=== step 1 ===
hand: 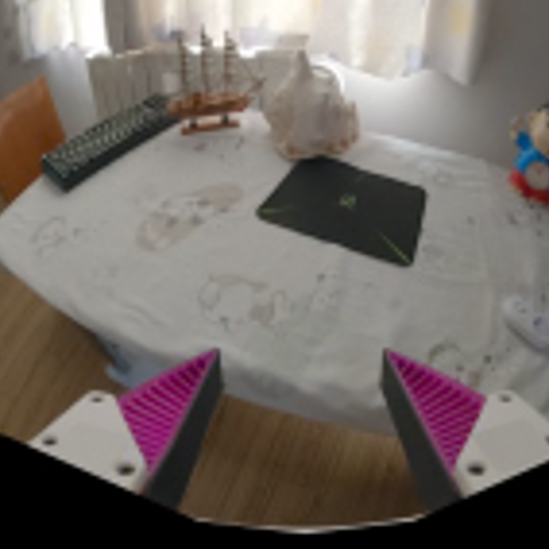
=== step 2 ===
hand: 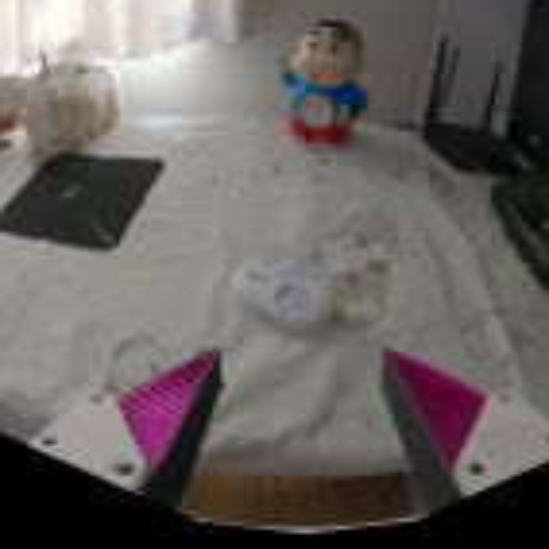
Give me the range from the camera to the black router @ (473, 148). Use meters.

0.548 m.

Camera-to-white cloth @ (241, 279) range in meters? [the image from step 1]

It's roughly 0.450 m from the lens.

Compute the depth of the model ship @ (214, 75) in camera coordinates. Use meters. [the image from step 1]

I'd estimate 0.628 m.

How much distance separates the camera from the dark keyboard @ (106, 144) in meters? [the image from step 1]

Somewhere near 0.604 m.

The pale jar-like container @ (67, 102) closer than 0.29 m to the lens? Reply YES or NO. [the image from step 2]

NO

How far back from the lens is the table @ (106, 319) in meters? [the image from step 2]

I'd estimate 0.310 m.

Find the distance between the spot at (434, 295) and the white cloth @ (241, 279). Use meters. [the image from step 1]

Straight line: 0.264 m.

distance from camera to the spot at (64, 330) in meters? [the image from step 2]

That's 0.292 m.

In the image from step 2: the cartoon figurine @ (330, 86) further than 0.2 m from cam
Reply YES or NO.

YES

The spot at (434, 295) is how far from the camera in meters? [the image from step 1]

About 0.429 m.

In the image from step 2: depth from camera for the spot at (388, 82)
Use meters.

Approximately 0.759 m.

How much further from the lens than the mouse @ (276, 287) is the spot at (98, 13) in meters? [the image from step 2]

Around 0.206 m, I think.

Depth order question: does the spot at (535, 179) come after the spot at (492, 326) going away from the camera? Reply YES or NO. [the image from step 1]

YES

